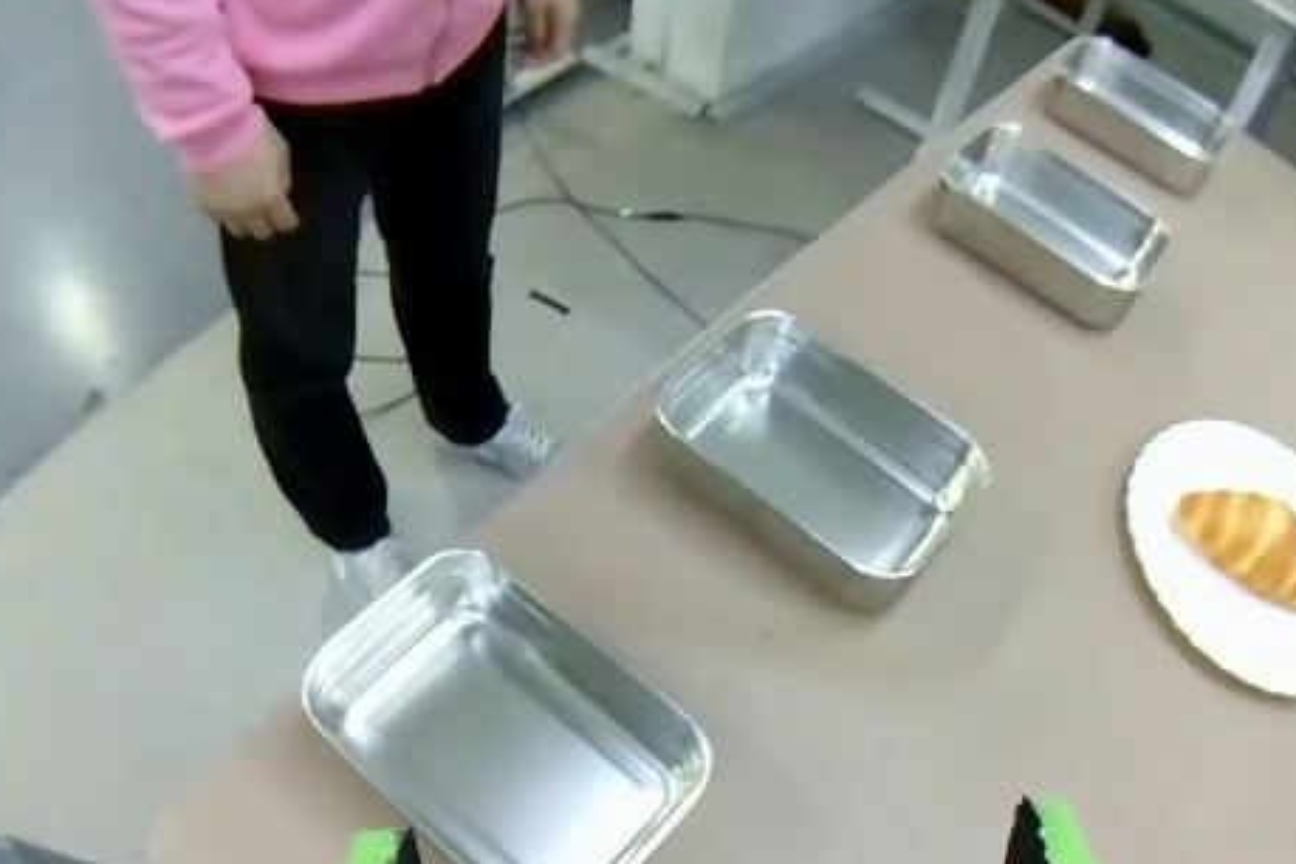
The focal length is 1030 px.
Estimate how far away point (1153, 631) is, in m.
0.61
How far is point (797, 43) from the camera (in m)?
2.29
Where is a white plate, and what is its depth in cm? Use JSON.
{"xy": [1288, 653], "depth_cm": 59.4}
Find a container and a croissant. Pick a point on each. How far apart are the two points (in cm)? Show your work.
Container: at (792, 436), depth ≈ 65.5 cm
Croissant: at (1249, 535), depth ≈ 60.5 cm
Gap in the image plane ≈ 31.8 cm
Depth gap = 65.5 - 60.5 = 5.0 cm
Total distance = √(gap in the image plane² + depth gap²) = √(31.8² + 5.0²) = 32.2 cm
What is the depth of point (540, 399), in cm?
180.5
